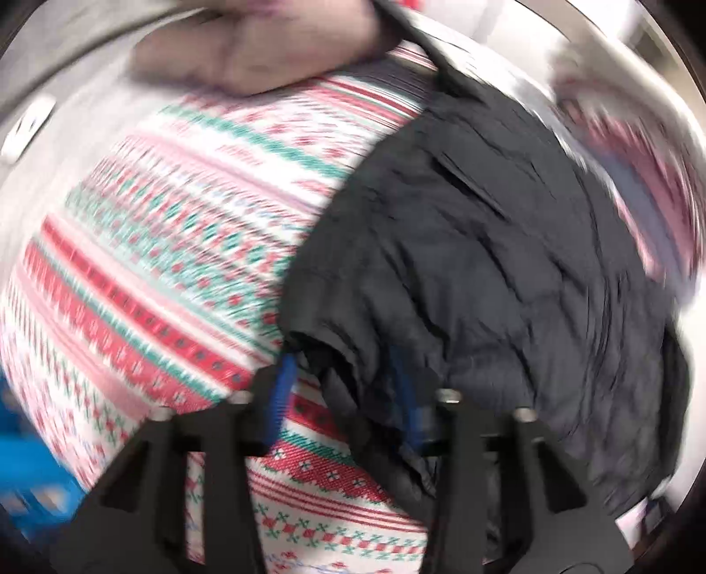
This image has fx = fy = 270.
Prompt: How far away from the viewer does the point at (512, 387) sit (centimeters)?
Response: 12.1

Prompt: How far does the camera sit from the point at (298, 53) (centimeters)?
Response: 20.8

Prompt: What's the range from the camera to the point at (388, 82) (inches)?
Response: 10.9

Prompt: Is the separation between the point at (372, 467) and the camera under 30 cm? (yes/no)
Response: Yes.

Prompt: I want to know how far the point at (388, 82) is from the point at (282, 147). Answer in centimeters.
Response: 20.1

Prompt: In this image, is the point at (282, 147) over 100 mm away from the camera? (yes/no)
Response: Yes.

